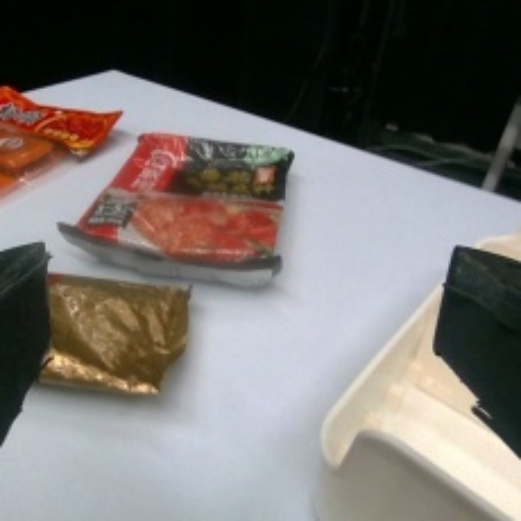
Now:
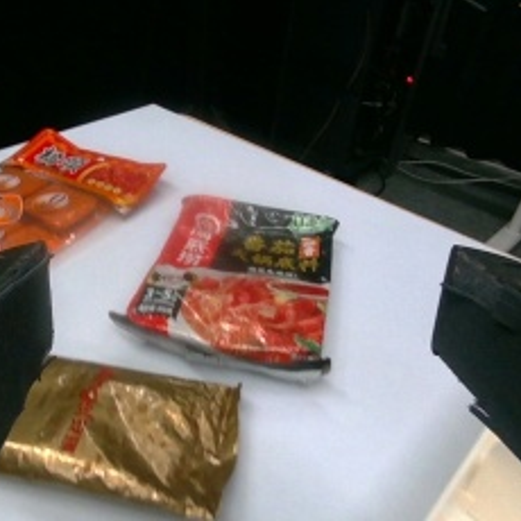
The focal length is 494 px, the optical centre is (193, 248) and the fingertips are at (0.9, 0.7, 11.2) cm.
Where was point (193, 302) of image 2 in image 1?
[144, 213]
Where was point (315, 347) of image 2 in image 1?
[266, 249]
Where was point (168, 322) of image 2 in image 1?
[118, 231]
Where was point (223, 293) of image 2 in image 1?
[174, 206]
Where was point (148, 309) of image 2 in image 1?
[98, 220]
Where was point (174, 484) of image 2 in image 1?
[120, 367]
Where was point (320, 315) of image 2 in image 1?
[272, 225]
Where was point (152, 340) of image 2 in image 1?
[102, 249]
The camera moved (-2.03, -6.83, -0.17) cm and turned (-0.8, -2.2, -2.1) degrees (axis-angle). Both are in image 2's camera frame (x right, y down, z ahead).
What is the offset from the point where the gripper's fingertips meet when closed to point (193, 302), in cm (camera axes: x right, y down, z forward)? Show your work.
In image 1: (144, 213)
Lens distortion: small
With the camera's turn undone = (144, 213) rotated by (0.8, 2.2, 2.1) degrees = (164, 205)
Shift in y = 205 - 302 = -97 px
Pixels from centre = 205 - 248 = -43 px
Depth = (focal length · move down - pixels from centre · move ahead) / shift = (494 · (-6.83) - (-43) · (-0.17)) / (-97) = (-3374.02 - 7.31) / (-97) = -3381.33 / (-97) = 34.9 cm
Right of the camera = (x - centre x) · depth / focal length = (193 - 193) · 34.9 / 494 = 0.0 cm
Down from the camera = (y - centre y) · depth / focal length = (302 - 248) · 34.9 / 494 = 3.8 cm
From the fingertips = (right, down, depth) - fingertips = (0.0, 3.8, 34.9) - (0.9, 0.7, 11.2) = (-0.9, 3.1, 23.7) cm
Between the fingers? no
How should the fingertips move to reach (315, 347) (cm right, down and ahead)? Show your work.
In image 1: (266, 249)
Lens distortion: small
With the camera's turn undone = (266, 249) rotated by (0.8, 2.2, 2.1) degrees = (286, 245)
Shift in y = 245 - 347 = -102 px
Pixels from centre = 245 - 248 = -3 px
Depth = (focal length · move down - pixels from centre · move ahead) / shift = (494 · (-6.83) - (-3) · (-0.17)) / (-102) = (-3374.02 - 0.51) / (-102) = -3374.53 / (-102) = 33.1 cm
Right of the camera = (x - centre x) · depth / focal length = (315 - 193) · 33.1 / 494 = 8.2 cm
Down from the camera = (y - centre y) · depth / focal length = (347 - 248) · 33.1 / 494 = 6.6 cm
From the fingertips = (right, down, depth) - fingertips = (8.2, 6.6, 33.1) - (0.9, 0.7, 11.2) = (7.3, 5.9, 21.9) cm
Between the fingers? no
